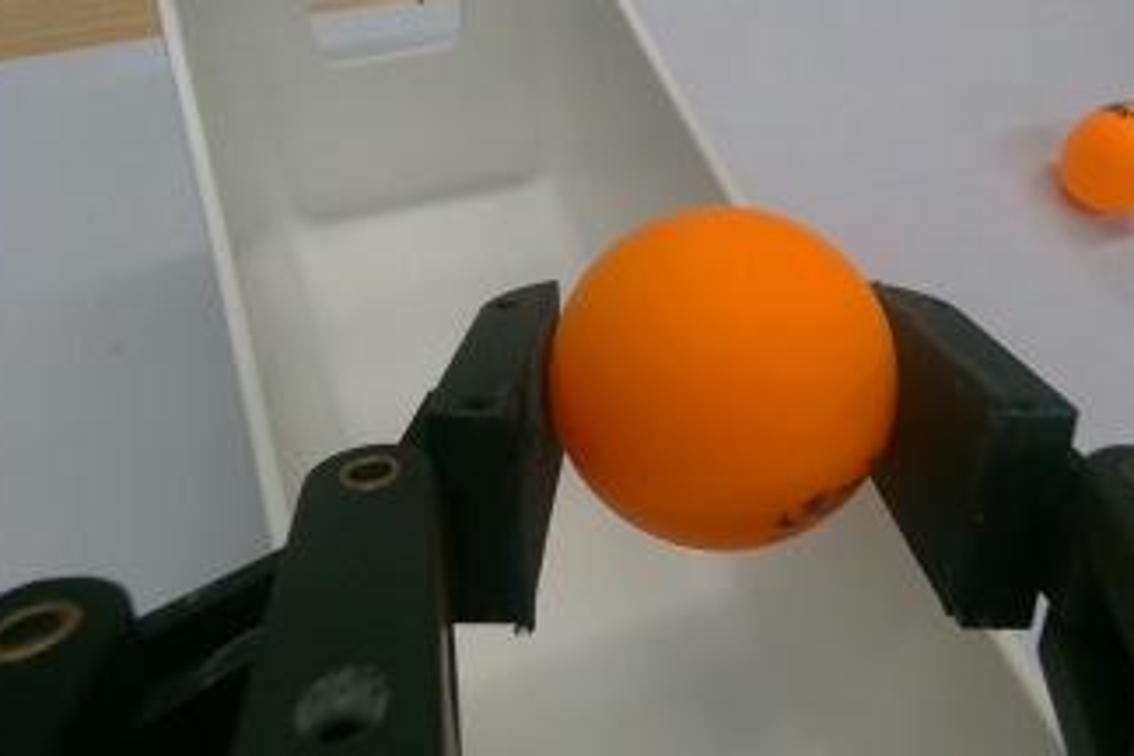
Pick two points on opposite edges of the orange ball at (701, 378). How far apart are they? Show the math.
Real size: about 4.0 cm
Endpoints: (551, 378), (894, 378)
Size in pixels = 894 - 551 = 343 px
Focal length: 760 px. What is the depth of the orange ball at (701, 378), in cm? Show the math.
Distance = focal length * real size / size in pixels = 760 * 4.0 / 343 = 8.9 cm
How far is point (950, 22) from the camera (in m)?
0.345
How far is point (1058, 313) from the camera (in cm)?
26.8
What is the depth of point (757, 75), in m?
0.314
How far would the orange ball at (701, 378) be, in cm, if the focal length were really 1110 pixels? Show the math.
Distance = focal length * real size / size in pixels = 1110 * 4.0 / 343 = 12.9 cm
